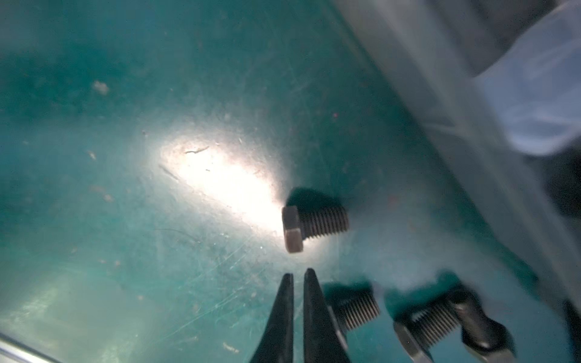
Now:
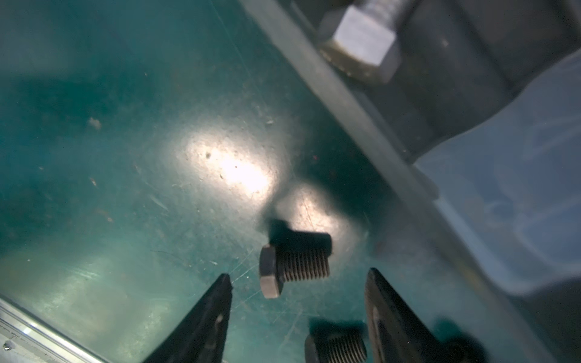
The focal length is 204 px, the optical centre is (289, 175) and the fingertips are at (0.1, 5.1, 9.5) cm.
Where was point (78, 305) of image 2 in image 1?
[56, 307]
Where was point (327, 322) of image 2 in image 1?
[340, 286]
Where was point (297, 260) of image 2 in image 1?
[318, 216]
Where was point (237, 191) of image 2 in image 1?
[256, 154]
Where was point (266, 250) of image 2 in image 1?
[288, 208]
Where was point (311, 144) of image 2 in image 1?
[332, 102]
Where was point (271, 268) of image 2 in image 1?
[296, 222]
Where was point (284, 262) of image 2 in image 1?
[303, 220]
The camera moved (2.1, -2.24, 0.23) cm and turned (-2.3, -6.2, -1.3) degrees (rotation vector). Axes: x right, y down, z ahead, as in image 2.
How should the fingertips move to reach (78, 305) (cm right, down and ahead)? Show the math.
In image 1: (56, 307)
Lens distortion: small
With the camera's turn undone = (56, 307) rotated by (2.3, 6.2, 1.3) degrees = (103, 278)
Shift in y = 278 - 305 = -27 px
Pixels from centre = 278 - 175 = 103 px
Depth = (focal length * move down - pixels from centre * move ahead) / shift = (204 * (-2.24) - 103 * 0.23) / (-27) = (-456.96 - 23.69) / (-27) = -480.65 / (-27) = 17.8 cm
Right of the camera ~ -18.4 cm
Down from the camera ~ 10.7 cm
From the fingertips = (right, down, depth) - fingertips = (-18.4, 10.7, 17.8) - (0.1, 5.1, 9.5) = (-18.5, 5.6, 8.3) cm
Is that point where the fingertips would close? no
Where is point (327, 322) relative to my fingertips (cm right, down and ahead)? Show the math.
In image 1: (340, 286)
Lens distortion: small
With the camera's turn undone = (340, 286) rotated by (2.3, 6.2, 1.3) degrees = (360, 280)
Shift in y = 280 - 322 = -42 px
Pixels from centre = 280 - 175 = 105 px
Depth = (focal length * move down - pixels from centre * move ahead) / shift = (204 * (-2.24) - 105 * 0.23) / (-42) = (-456.96 - 24.15) / (-42) = -481.11 / (-42) = 11.5 cm
Right of the camera ~ 2.1 cm
Down from the camera ~ 7.8 cm
From the fingertips = (right, down, depth) - fingertips = (2.1, 7.8, 11.5) - (0.1, 5.1, 9.5) = (2.0, 2.7, 2.0) cm
Is that point where the fingertips would close? no
